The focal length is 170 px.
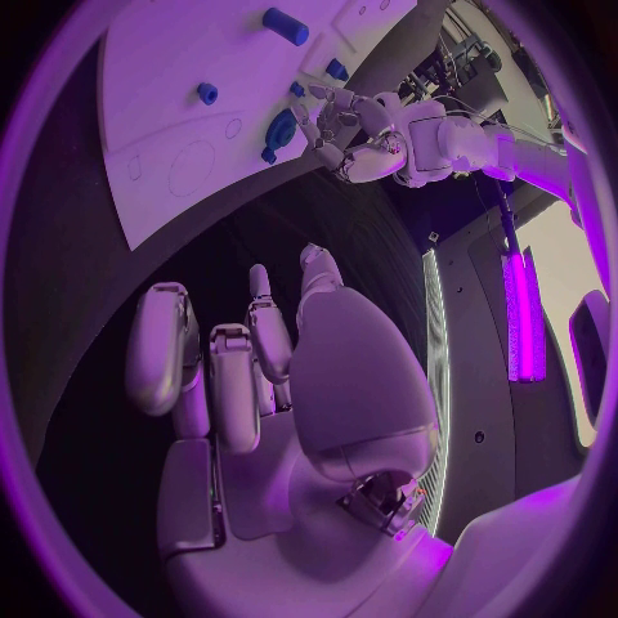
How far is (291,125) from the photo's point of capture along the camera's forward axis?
24.1 centimetres

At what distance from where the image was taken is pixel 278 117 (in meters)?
0.224

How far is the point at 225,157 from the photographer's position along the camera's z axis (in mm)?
201
